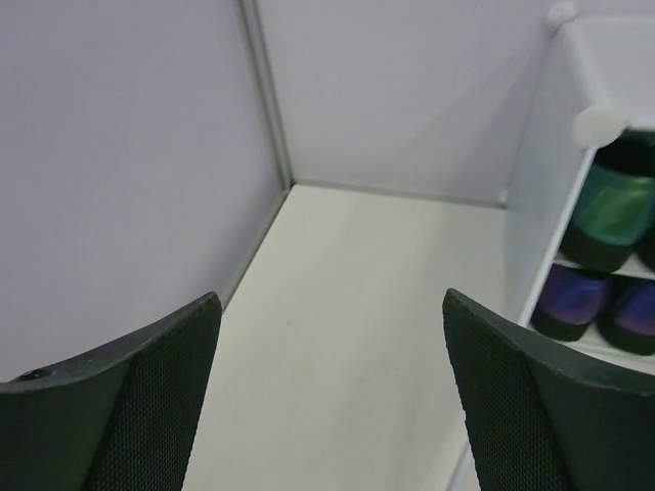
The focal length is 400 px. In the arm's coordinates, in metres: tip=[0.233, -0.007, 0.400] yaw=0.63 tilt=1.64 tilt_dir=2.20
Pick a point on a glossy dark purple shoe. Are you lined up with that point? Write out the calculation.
Glossy dark purple shoe: pixel (574, 296)
Where the gripper would land if lowered straight down: below the image
Offset right in the image ≈ 0.270 m
Offset up in the image ≈ 0.198 m
Image right, in the arm's axes = (cos(yaw), sin(yaw)) = (cos(0.63), sin(0.63)) = (0.808, 0.589)
Image up, in the arm's axes = (-sin(yaw), cos(yaw)) = (-0.589, 0.808)
Move = offset right × image right + offset up × image up = 0.270 × (0.808, 0.589) + 0.198 × (-0.589, 0.808) = (0.102, 0.319) m
New position = tip + move = (0.233, -0.007) + (0.102, 0.319) = (0.335, 0.312) m
Distance to move = √(0.102² + 0.319²) = 0.335 m
Lined up (within 0.02 m)? 0.335 ≥ 0.02, so no
